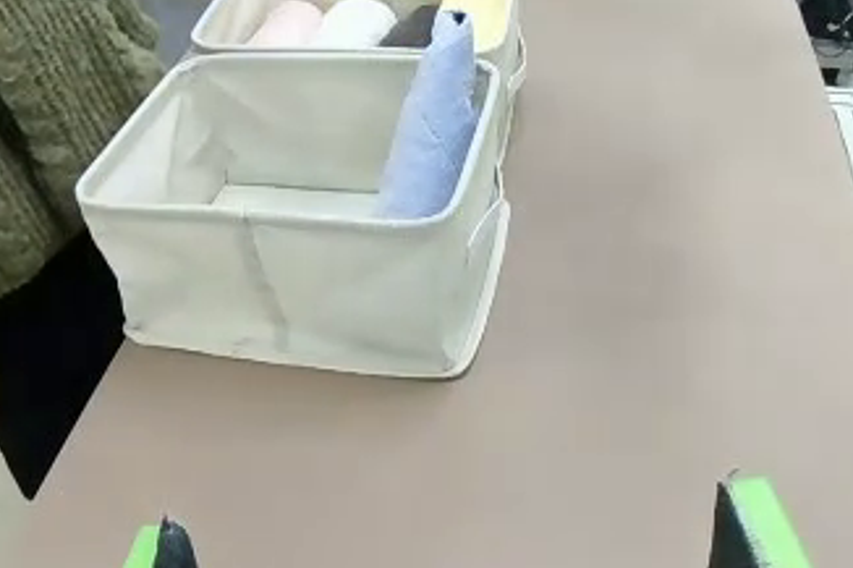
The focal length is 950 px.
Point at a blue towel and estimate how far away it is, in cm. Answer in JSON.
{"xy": [438, 119], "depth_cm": 67.3}
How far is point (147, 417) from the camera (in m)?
0.675
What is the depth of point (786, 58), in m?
0.960
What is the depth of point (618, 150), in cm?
86.0
